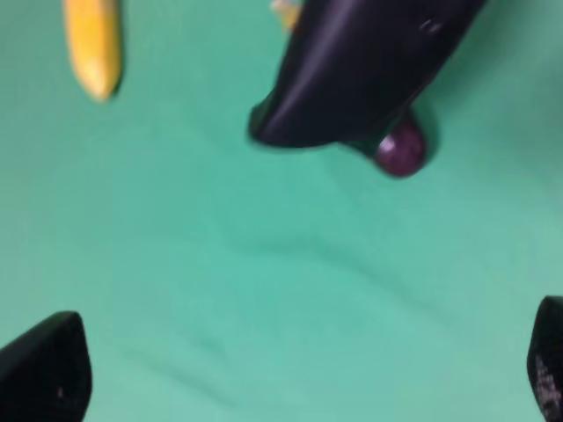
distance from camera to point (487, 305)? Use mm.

Depth: 334 mm.

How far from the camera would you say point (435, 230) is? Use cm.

Looks like 35 cm.

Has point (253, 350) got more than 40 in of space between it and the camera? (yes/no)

no

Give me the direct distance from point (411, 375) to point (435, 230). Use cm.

Best guess: 9 cm.

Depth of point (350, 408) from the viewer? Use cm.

36 cm or so.

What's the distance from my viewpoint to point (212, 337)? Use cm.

Roughly 39 cm.

